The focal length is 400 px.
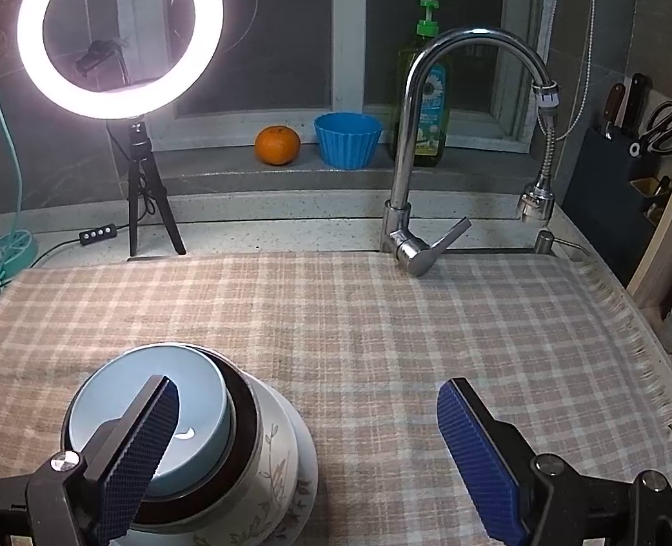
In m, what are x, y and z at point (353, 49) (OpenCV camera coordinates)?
(0.036, -0.389, 0.619)

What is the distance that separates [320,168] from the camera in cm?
63.7

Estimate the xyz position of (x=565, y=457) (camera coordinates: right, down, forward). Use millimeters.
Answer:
(233, 182, 320)

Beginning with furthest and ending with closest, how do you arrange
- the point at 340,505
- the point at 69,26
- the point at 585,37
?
the point at 585,37 > the point at 69,26 > the point at 340,505

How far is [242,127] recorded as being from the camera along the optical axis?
68.5 centimetres

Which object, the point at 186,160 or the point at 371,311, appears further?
the point at 186,160

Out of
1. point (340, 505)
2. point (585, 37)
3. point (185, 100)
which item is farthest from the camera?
point (185, 100)

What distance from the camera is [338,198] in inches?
25.76

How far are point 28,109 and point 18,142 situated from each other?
72 millimetres

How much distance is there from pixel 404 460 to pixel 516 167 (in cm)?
59.8

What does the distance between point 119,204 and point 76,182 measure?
96mm

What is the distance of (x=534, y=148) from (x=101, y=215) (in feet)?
2.802

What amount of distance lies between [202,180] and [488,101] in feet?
1.968

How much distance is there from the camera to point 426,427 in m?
0.352

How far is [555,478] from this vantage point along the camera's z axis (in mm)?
71

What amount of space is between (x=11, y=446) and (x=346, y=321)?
0.403 m

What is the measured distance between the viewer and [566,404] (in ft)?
1.207

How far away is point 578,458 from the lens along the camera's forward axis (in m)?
0.318

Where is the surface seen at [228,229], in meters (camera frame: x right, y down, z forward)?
(-0.177, -0.073, 0.641)

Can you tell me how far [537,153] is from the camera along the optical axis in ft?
2.357

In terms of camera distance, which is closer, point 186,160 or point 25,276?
point 25,276

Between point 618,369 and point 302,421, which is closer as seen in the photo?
point 302,421

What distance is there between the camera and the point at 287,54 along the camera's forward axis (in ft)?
2.051
